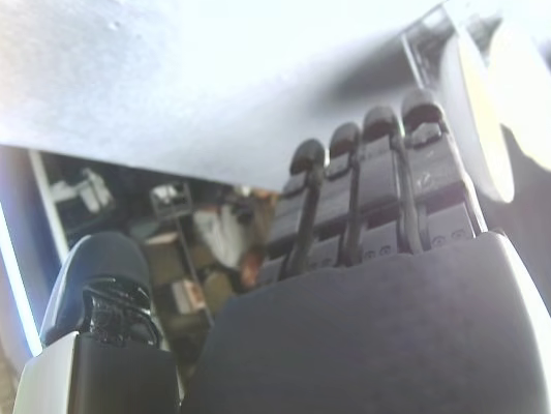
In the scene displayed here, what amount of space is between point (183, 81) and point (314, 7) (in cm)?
11.6

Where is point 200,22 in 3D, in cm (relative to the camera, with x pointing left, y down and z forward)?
(4.8, -11.9, 22.7)

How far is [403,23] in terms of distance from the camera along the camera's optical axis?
30.9 cm

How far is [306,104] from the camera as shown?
403 millimetres

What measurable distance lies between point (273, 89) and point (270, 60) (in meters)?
0.051

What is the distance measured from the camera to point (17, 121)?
258mm

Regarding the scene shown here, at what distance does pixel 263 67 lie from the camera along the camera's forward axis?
30.2 cm

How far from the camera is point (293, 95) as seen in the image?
1.215 ft

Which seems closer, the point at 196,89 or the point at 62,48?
the point at 62,48

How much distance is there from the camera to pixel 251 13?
0.773 feet

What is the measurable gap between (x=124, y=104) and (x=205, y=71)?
69mm

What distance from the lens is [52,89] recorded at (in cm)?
24.0

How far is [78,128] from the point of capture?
0.964 feet

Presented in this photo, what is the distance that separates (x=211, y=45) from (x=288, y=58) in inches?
3.07

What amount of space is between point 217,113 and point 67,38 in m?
0.158

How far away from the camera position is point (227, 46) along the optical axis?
0.259m

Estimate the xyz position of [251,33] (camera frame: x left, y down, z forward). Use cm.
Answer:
(1.7, -12.6, 25.4)

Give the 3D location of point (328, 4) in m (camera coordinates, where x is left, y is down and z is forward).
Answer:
(-0.039, -0.149, 0.252)

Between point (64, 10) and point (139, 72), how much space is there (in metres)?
0.070
